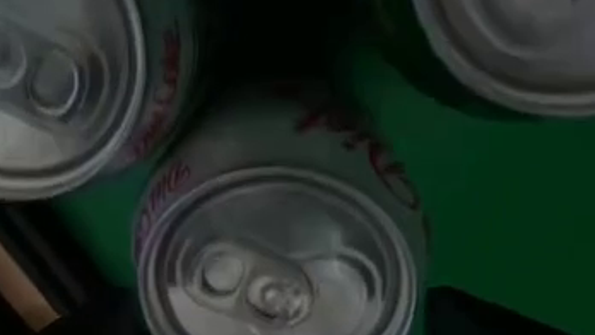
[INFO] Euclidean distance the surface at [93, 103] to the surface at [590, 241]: 0.221 meters.
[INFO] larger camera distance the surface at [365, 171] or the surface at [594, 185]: The surface at [594, 185].
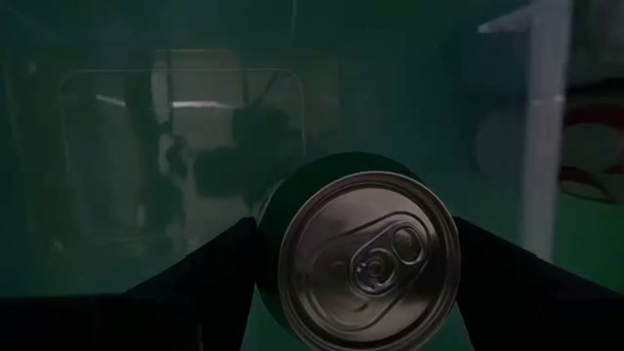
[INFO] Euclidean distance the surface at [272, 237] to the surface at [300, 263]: 0.011 meters.
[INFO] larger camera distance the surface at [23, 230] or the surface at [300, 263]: The surface at [23, 230].
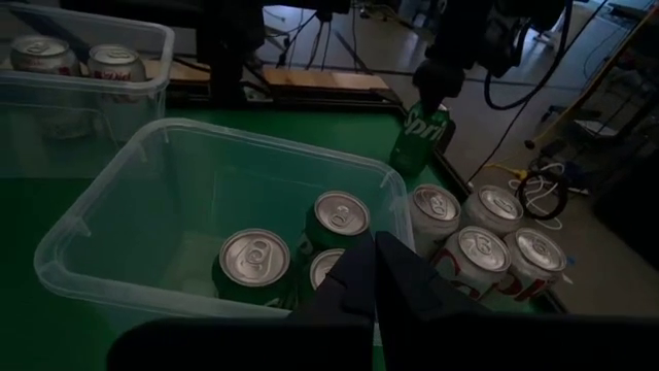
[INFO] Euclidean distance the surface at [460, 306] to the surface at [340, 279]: 0.024 meters.
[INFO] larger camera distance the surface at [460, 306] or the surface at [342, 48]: The surface at [342, 48].
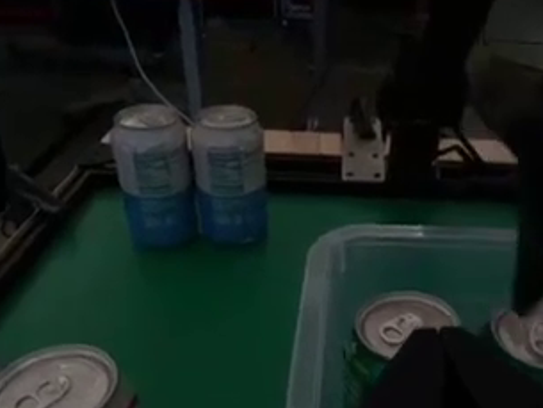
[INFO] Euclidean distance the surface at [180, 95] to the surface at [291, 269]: 2.576 meters.
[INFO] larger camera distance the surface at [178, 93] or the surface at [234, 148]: The surface at [178, 93].
